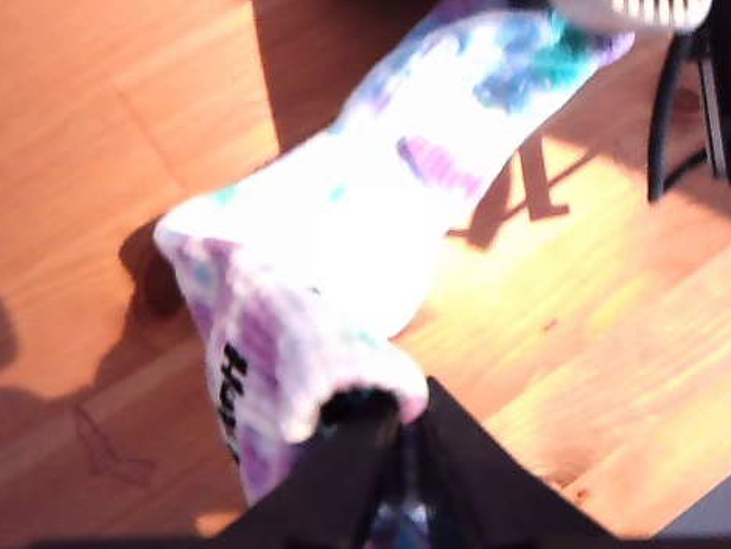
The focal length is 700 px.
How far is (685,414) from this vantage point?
1.005 feet

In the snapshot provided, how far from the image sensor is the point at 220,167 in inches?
10.34

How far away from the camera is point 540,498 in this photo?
8.7 centimetres

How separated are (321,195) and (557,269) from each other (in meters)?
0.11

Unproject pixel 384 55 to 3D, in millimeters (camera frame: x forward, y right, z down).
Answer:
(271, 8, -85)

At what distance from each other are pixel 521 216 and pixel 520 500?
0.21m

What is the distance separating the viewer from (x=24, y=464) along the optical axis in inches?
10.20

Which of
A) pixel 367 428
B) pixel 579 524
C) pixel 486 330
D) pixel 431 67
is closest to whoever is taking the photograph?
pixel 579 524

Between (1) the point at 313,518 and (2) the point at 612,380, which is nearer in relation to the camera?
(1) the point at 313,518

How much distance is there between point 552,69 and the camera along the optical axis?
0.26 meters

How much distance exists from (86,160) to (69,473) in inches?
4.44

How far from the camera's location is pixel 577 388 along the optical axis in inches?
11.65

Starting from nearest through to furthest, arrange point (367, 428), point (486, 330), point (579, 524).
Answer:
point (579, 524), point (367, 428), point (486, 330)

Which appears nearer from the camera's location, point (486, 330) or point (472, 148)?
point (472, 148)

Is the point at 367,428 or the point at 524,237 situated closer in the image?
the point at 367,428

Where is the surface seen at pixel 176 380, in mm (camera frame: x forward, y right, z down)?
(266, -70, 39)

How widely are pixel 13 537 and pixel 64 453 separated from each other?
0.112ft

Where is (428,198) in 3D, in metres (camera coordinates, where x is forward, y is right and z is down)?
(0.259, 0.023, -0.028)

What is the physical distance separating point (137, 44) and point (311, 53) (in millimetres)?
62

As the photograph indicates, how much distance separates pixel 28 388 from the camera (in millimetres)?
257

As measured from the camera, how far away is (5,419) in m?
0.26

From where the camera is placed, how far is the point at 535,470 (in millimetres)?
295
